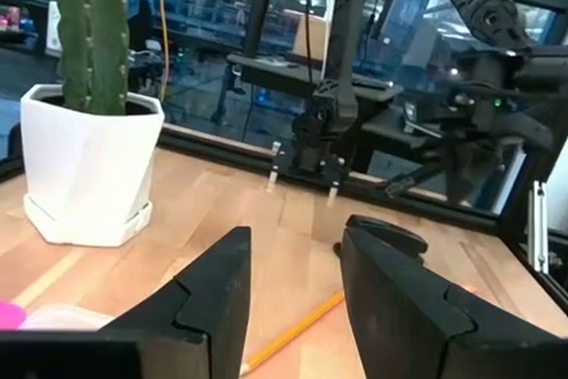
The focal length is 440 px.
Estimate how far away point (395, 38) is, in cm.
312.4
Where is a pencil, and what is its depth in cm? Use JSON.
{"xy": [269, 351], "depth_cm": 34.8}
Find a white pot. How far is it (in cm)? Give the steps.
Pixel: (87, 150)
Edges: (25, 161), (150, 174)
Apparent size = sqrt((150 - 25)**2 + (174 - 161)**2) = 126 px
True size ~ 12.0 cm
Distance from the camera = focal length * true size / apparent size = 440 * 12.0 / 126 = 41.9 cm
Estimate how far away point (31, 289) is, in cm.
35.5
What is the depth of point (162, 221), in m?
0.522
